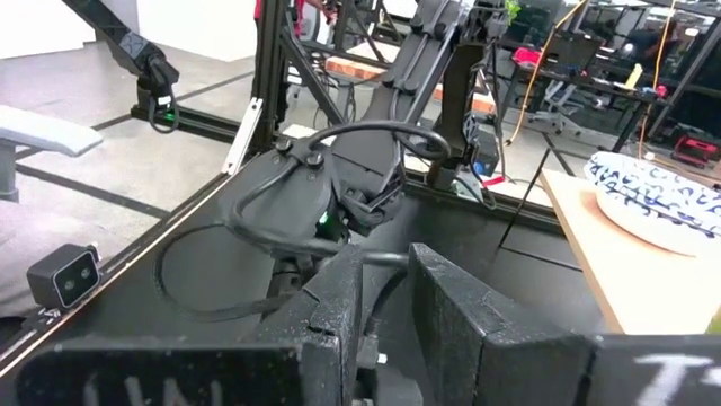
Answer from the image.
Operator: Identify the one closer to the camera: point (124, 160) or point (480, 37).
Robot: Point (480, 37).
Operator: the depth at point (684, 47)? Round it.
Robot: 360 centimetres.
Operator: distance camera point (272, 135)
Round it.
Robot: 73 centimetres.
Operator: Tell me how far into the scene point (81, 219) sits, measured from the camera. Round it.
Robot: 165 centimetres.
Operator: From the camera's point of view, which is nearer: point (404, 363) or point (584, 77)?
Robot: Point (404, 363).
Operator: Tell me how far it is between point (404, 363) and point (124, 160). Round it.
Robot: 234 centimetres.
